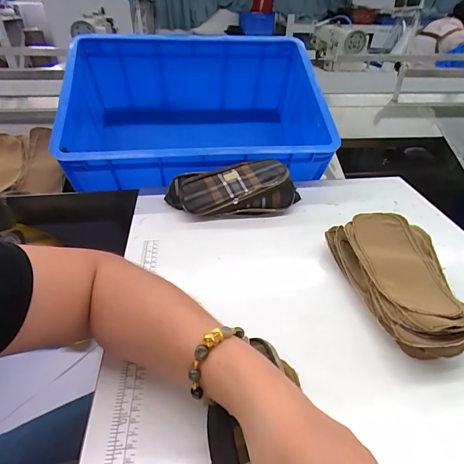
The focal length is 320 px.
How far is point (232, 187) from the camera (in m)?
0.523
